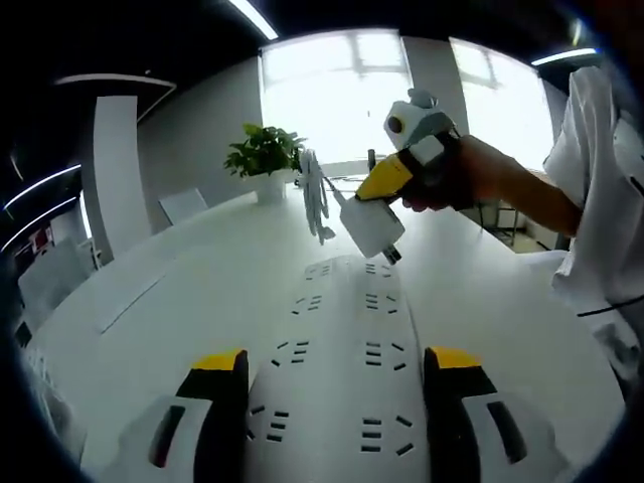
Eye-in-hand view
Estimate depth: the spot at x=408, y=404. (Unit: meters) 0.075 m
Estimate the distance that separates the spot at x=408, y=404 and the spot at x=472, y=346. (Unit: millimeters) 79 mm
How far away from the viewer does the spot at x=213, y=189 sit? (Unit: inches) 89.2 in
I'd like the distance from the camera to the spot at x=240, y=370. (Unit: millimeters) 87 mm
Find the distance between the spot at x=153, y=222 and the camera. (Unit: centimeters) 198.9 cm
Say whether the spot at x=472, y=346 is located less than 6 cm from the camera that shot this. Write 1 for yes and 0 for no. 0
